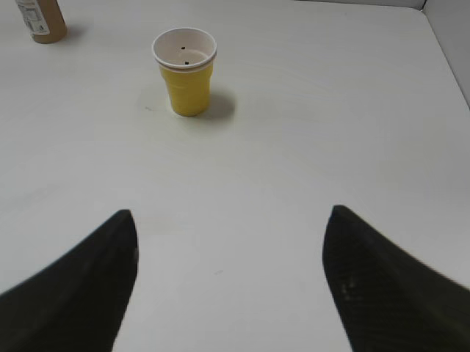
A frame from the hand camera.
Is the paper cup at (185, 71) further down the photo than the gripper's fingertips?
No.
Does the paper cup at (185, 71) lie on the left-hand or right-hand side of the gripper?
Left, that's it.
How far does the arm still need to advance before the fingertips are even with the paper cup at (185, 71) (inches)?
About 11.4in, forward only.
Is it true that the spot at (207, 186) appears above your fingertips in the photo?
Yes.
